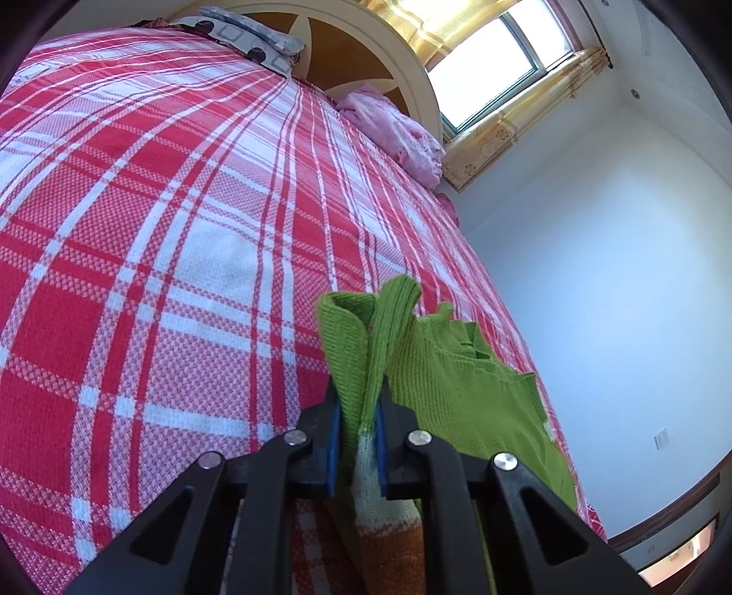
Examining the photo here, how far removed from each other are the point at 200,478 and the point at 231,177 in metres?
0.184

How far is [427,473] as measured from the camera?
0.218 feet

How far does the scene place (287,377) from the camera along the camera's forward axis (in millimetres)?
122

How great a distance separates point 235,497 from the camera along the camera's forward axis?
0.062 metres

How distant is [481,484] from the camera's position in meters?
0.064

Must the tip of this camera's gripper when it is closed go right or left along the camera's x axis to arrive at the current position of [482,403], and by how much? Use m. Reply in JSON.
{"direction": "right", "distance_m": 0.117}

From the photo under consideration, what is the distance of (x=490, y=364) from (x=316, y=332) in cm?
21.3

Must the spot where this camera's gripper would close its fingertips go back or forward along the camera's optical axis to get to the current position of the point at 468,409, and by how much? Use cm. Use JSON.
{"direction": "forward", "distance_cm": 7.8}

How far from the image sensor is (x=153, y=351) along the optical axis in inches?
3.21

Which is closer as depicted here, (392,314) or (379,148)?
(392,314)

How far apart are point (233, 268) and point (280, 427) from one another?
8.0 centimetres

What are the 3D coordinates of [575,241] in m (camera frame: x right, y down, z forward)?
(1.424, -0.463, 1.375)

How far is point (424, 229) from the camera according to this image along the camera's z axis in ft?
1.703

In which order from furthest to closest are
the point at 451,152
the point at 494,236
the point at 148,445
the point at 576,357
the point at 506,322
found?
the point at 494,236, the point at 451,152, the point at 576,357, the point at 506,322, the point at 148,445

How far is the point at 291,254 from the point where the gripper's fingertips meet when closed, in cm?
9.4

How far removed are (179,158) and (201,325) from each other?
12.5 cm

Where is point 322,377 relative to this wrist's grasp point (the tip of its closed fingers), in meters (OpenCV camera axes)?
(-0.017, -0.002, 0.007)

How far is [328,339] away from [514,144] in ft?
6.490

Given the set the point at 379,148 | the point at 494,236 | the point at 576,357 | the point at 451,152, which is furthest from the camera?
the point at 494,236

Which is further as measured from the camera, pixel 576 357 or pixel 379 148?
pixel 576 357

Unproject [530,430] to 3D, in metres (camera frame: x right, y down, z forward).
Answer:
(0.215, 0.147, 0.277)

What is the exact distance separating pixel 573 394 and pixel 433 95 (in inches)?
70.96

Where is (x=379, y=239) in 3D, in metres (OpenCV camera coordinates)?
(0.024, -0.079, 0.294)

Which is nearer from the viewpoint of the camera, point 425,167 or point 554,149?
point 425,167

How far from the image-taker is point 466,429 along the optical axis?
0.187 metres

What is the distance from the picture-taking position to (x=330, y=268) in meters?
0.198

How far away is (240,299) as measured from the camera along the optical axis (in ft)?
0.410
